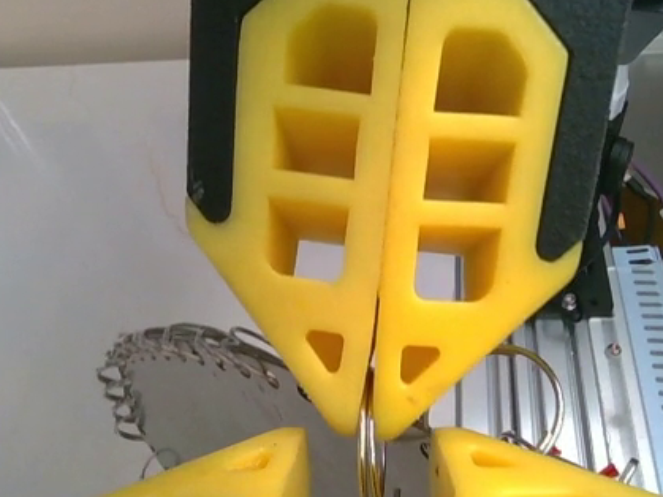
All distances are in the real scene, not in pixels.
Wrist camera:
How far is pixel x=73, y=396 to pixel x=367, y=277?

50.4 cm.

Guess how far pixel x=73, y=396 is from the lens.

52.1 cm.

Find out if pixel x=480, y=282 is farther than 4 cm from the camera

Yep.

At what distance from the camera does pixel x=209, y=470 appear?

7.9 cm.

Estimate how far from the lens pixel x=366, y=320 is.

8.3 cm.

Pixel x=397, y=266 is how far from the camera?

8.1 cm.

